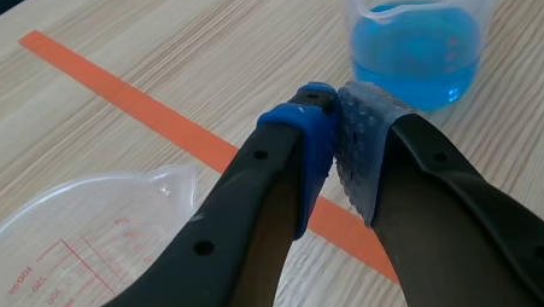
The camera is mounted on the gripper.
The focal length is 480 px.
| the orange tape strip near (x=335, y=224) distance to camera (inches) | 10 |
